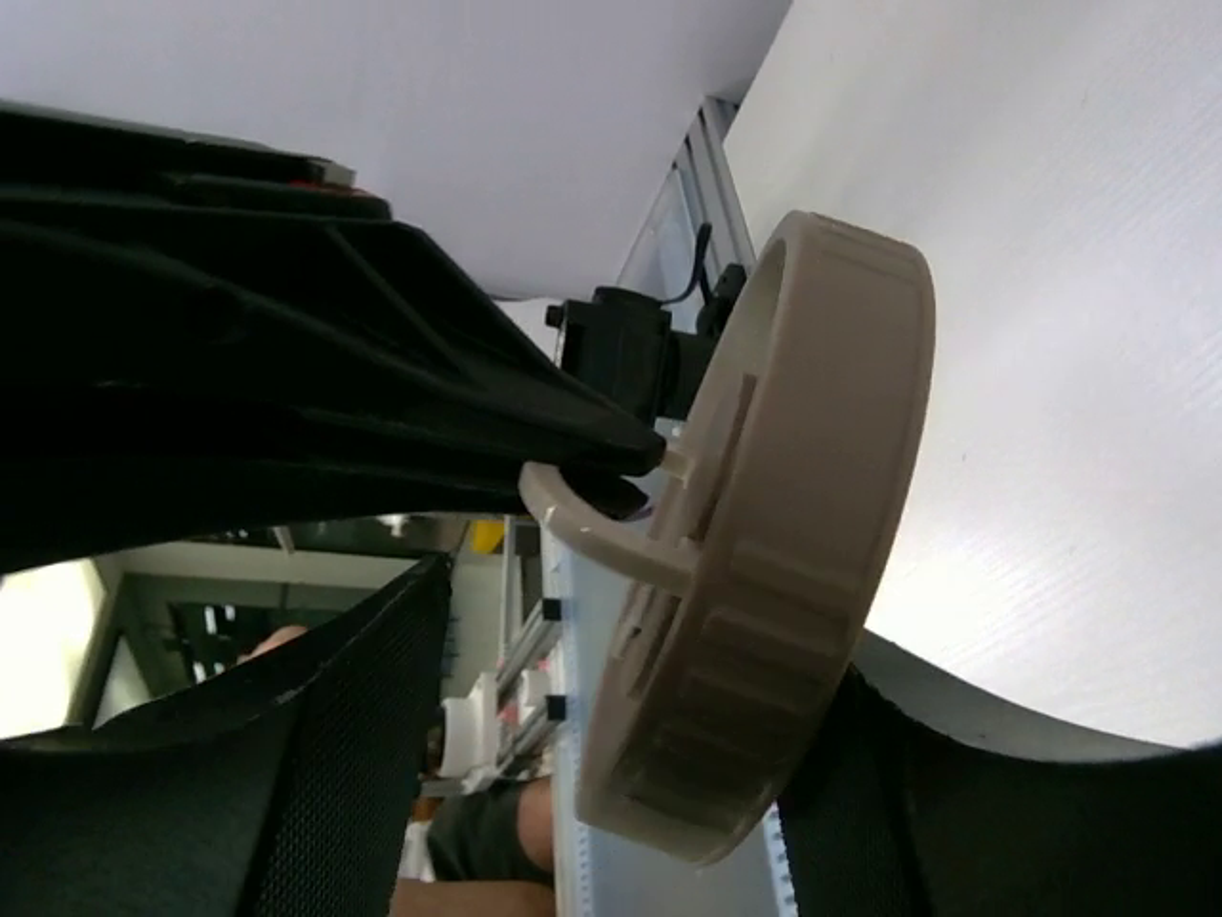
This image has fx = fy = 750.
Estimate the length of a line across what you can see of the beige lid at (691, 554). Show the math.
Physical size ≈ 8.9 cm
Endpoints: (601, 826), (804, 215)
Size in the image = √((804 - 601)² + (826 - 215)²) = 644 px
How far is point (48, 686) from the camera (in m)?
4.166
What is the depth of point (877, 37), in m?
0.442
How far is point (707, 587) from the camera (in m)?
0.084
